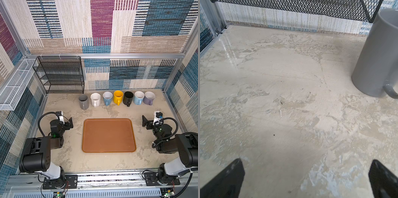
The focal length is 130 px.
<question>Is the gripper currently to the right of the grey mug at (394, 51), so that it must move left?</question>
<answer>nope</answer>
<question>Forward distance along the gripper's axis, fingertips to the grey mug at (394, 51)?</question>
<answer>11.4 centimeters</answer>
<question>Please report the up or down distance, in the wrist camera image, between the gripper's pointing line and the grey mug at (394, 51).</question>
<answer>up 5.9 centimeters</answer>
